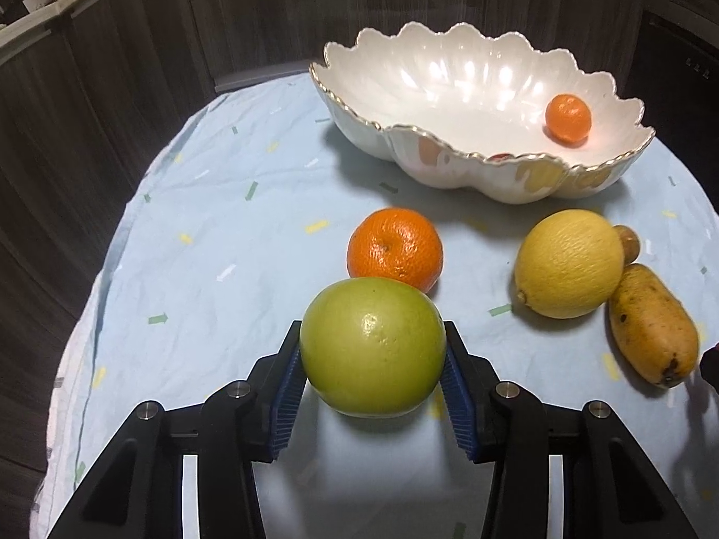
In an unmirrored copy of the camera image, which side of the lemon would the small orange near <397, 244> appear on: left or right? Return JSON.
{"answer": "left"}
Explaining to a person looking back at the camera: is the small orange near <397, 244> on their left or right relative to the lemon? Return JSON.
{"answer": "right"}
